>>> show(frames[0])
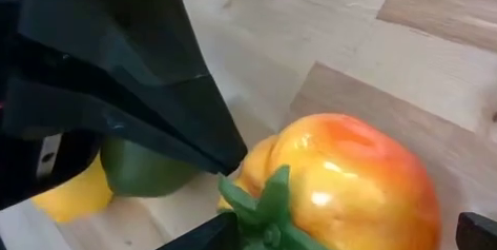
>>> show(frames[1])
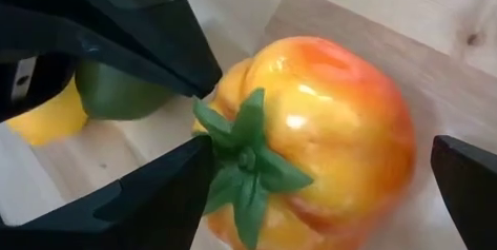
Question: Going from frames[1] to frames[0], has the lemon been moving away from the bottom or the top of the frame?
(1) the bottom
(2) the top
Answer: 2

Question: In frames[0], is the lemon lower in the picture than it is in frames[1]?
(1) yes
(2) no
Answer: 1

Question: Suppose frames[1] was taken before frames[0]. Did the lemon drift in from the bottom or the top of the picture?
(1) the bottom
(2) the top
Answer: 2

